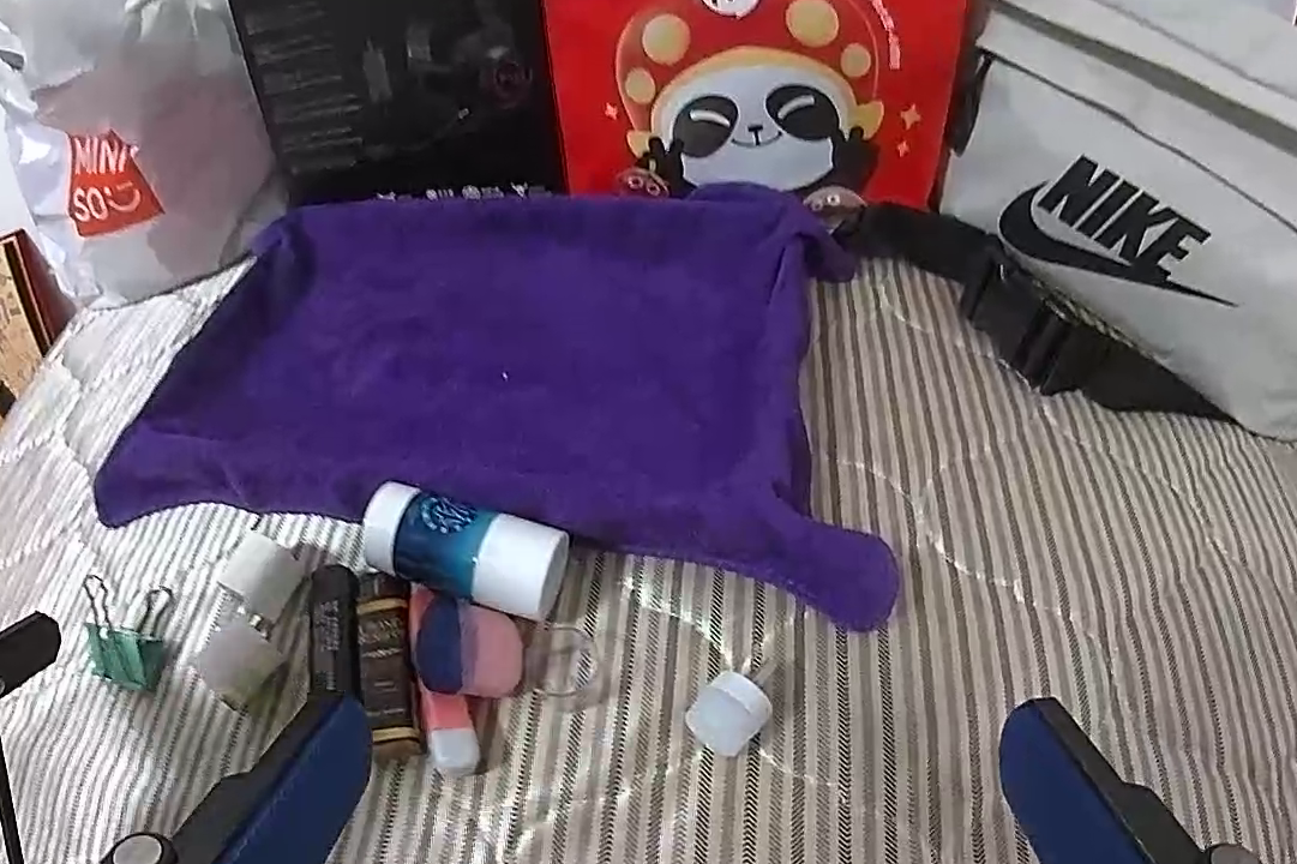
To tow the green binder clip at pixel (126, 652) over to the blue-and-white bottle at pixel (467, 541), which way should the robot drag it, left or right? right
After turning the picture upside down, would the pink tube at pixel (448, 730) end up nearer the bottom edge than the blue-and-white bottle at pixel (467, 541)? no
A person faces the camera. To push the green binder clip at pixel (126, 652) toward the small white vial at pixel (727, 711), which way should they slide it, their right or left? left
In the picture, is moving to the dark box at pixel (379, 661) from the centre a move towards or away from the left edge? towards
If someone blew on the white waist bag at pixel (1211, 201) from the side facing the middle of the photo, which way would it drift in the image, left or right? right
